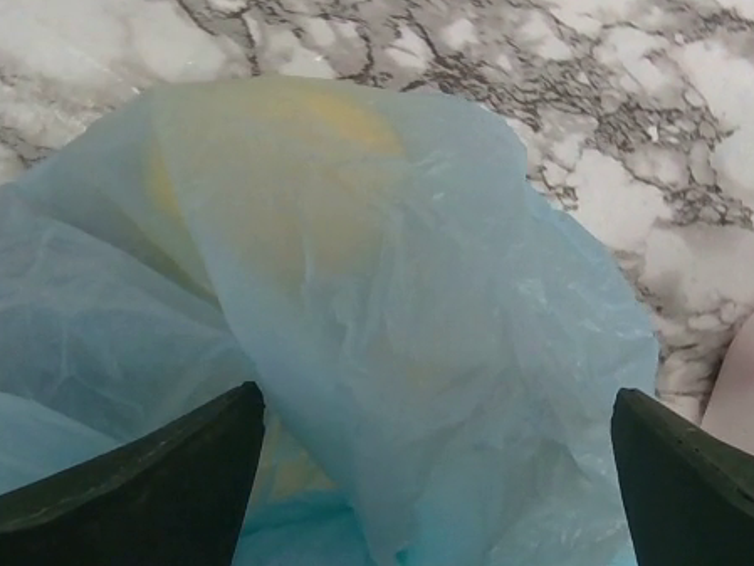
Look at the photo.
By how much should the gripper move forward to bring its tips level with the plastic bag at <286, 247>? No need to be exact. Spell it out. Three centimetres.
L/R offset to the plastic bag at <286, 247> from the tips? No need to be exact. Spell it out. Four centimetres left.
